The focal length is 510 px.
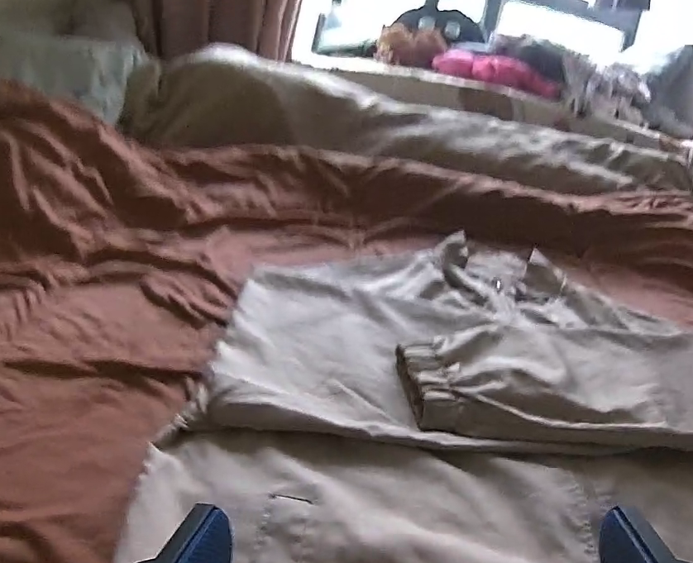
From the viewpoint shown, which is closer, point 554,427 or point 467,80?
point 554,427

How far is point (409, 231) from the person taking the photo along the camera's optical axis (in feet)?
2.687

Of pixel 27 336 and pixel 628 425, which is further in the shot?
pixel 27 336

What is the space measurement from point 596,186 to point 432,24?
1.267m

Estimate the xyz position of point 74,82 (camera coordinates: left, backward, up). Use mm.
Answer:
(596, -934, 453)

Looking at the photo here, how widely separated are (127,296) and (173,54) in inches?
45.93

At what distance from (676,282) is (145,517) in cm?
88.3

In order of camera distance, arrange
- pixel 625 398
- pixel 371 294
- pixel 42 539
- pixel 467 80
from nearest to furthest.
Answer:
pixel 42 539
pixel 625 398
pixel 371 294
pixel 467 80

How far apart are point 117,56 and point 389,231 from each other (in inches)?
31.72

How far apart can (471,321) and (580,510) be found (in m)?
0.277

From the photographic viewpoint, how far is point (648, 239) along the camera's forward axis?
2.715ft

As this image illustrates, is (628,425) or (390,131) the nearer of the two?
(628,425)

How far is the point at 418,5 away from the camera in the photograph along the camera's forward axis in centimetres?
196.7

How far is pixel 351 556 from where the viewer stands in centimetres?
27.3

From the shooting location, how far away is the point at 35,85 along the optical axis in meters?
0.880

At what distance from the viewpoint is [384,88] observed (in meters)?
1.567

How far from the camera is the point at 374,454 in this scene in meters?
0.370

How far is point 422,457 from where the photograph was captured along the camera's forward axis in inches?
14.60

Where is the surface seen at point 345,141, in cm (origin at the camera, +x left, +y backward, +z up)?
(0.8, -109.3, 31.0)

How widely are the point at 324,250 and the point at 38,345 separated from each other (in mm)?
417

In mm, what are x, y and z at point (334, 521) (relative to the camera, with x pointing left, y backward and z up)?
(10, -298, -152)

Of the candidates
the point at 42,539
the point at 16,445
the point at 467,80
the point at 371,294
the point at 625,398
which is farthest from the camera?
the point at 467,80

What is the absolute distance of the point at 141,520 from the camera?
27.7 cm
